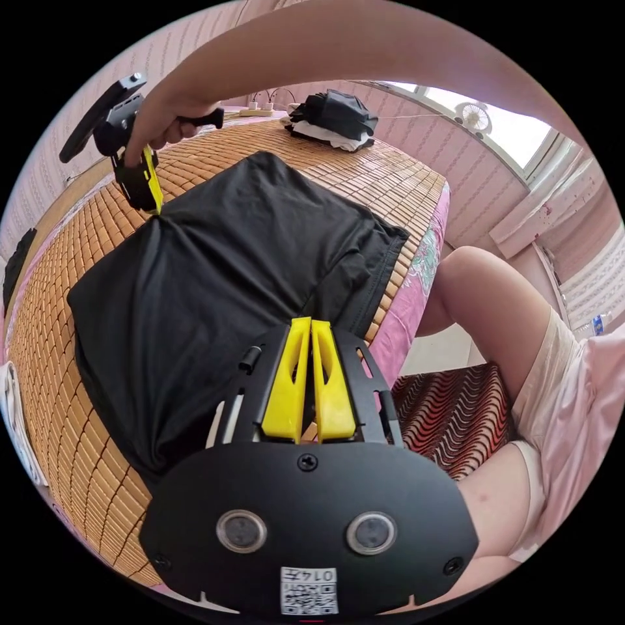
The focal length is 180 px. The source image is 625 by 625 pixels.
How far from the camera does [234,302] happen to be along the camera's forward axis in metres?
0.179

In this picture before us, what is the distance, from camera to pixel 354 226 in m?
0.258

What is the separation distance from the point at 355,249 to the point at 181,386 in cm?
25.7

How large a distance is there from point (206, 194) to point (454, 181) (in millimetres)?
1572

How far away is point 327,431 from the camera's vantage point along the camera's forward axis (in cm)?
6.0

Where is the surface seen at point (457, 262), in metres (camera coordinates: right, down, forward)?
(0.299, -0.119, 0.302)

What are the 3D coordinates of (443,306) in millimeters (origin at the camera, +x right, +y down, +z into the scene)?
(282, -28, 339)

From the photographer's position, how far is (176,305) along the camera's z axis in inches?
6.32

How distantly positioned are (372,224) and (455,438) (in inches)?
15.95

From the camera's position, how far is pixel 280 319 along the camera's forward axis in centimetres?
18.6

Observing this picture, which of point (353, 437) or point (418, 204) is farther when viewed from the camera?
point (418, 204)

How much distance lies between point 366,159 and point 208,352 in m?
0.661

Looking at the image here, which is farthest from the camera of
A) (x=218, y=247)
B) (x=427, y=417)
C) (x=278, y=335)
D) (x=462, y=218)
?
(x=462, y=218)

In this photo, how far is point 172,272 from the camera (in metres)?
0.169

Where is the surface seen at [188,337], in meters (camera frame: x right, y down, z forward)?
(-0.122, 0.018, 0.155)

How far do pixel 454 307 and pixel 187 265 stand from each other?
0.459m

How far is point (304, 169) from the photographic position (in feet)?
1.063

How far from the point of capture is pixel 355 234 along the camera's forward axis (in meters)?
0.250

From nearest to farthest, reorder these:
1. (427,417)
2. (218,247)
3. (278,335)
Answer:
1. (278,335)
2. (218,247)
3. (427,417)

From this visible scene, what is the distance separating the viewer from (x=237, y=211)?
0.221 meters

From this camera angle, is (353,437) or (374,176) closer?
(353,437)

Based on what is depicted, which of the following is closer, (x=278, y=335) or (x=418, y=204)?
(x=278, y=335)

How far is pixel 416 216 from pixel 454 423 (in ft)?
1.438
